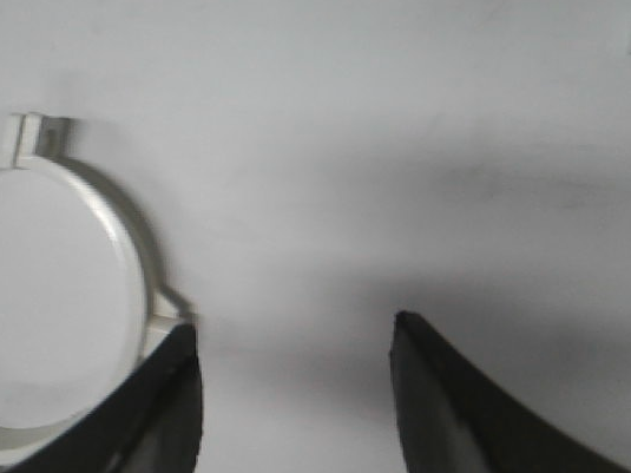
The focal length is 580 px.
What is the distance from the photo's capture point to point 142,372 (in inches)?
3.66

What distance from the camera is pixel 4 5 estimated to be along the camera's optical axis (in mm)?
229

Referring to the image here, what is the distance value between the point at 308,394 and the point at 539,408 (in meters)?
0.089

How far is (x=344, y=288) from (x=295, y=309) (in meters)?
0.022

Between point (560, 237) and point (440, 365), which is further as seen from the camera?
point (560, 237)

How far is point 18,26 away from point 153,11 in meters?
0.057

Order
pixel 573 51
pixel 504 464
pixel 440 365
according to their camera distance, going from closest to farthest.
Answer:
pixel 504 464, pixel 440 365, pixel 573 51

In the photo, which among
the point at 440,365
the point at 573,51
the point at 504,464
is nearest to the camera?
the point at 504,464

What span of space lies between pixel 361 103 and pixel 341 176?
0.098 feet

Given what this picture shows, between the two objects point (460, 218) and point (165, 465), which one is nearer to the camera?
point (165, 465)

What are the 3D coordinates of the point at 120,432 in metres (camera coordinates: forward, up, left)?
(0.076, -0.025, 0.025)

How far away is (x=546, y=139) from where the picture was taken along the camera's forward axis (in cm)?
22.5

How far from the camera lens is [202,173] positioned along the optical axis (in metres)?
0.232

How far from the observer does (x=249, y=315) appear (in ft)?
0.775

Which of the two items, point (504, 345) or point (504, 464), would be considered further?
point (504, 345)

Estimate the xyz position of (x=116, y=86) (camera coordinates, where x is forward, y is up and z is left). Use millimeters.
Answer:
(230, 61, 81)

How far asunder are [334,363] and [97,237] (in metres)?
0.110

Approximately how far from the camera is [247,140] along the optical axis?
9.06 inches

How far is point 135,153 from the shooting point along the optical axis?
232 millimetres

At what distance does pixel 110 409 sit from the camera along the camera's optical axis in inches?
3.23

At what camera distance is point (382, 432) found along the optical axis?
237mm

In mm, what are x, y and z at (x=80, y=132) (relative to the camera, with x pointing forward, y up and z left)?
(233, 42, 96)

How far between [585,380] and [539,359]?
1.9cm
